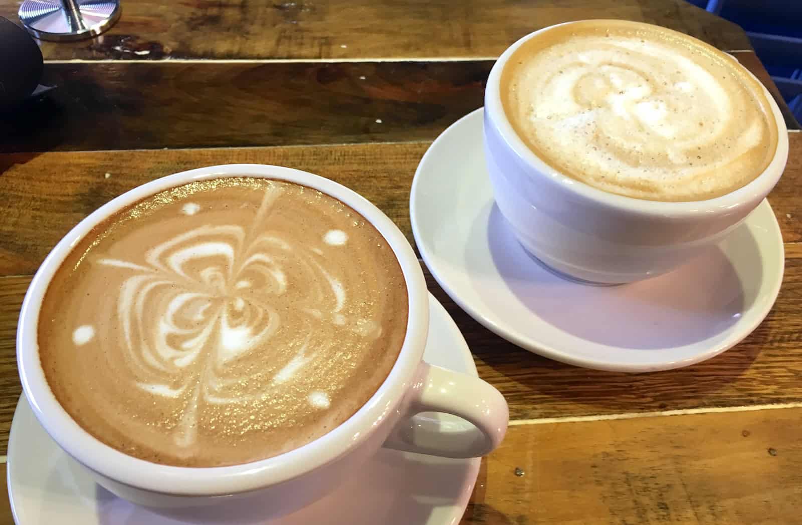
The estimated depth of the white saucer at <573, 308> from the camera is 34 cm.
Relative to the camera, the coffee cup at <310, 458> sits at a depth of 23 cm.
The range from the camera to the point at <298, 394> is 24 cm.
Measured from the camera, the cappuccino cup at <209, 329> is 25 cm away.
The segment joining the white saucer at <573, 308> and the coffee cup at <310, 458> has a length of 14 cm.
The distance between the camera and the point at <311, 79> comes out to 44 cm.
